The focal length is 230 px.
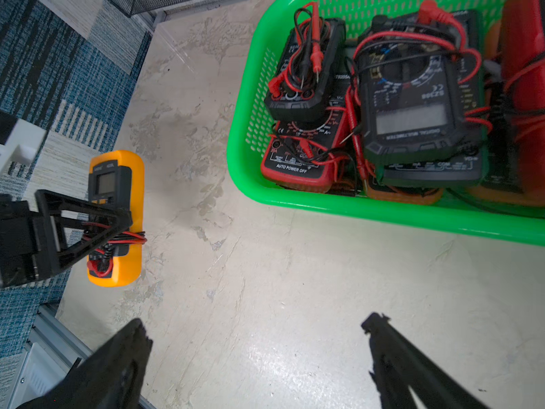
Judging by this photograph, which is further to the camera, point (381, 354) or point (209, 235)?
point (209, 235)

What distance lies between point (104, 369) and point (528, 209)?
342 mm

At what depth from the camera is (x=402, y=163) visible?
0.200 meters

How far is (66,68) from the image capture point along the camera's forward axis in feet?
1.548

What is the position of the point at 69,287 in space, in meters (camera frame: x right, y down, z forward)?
(-0.451, 0.172, 0.479)

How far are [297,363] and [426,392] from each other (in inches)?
10.17

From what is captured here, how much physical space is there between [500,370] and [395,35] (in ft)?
0.975

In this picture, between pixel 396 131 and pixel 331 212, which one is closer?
pixel 396 131

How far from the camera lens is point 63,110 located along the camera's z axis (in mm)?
479

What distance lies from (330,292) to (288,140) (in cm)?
18.2

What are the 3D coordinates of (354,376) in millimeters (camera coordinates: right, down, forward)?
(91, 181, 268)

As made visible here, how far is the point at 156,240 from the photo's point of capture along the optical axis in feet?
1.363

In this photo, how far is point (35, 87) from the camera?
43.2 centimetres

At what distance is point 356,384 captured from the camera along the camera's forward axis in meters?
0.265

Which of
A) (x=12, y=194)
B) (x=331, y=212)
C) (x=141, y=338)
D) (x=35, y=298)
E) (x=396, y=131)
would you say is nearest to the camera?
(x=141, y=338)

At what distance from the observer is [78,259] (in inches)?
7.34

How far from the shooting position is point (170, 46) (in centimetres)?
53.5

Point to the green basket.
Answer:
[394, 212]
